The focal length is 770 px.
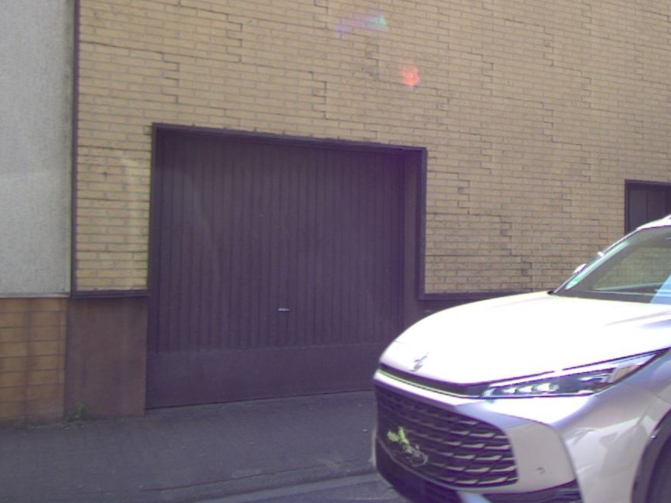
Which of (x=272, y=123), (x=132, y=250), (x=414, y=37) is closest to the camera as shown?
(x=132, y=250)

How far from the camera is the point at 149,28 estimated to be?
5974 mm

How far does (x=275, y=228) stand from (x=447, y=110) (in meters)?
1.88

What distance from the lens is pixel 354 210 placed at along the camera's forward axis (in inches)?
279

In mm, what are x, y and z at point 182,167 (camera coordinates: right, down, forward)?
(-1245, -675, 6527)

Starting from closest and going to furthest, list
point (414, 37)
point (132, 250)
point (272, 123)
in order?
point (132, 250), point (272, 123), point (414, 37)

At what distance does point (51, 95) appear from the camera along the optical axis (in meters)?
5.82

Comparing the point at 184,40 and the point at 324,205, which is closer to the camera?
the point at 184,40

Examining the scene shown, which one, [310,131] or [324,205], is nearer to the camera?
[310,131]

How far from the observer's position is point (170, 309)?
649cm

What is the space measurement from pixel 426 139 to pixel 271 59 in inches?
61.1

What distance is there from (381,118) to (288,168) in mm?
924

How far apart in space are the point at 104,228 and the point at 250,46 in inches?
69.5

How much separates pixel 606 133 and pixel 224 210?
3973 mm

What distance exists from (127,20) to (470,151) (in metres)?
3.14

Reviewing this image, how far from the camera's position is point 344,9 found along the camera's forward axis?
21.6 feet

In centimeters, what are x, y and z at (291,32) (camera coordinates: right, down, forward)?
(-36, -175, 641)

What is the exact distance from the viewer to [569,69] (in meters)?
7.50

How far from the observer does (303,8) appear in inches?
254

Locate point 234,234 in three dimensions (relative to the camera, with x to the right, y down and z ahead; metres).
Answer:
(-0.83, -0.14, 6.66)

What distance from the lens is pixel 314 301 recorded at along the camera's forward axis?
6.99 meters

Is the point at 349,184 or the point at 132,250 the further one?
the point at 349,184

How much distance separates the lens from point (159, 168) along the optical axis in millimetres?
6388
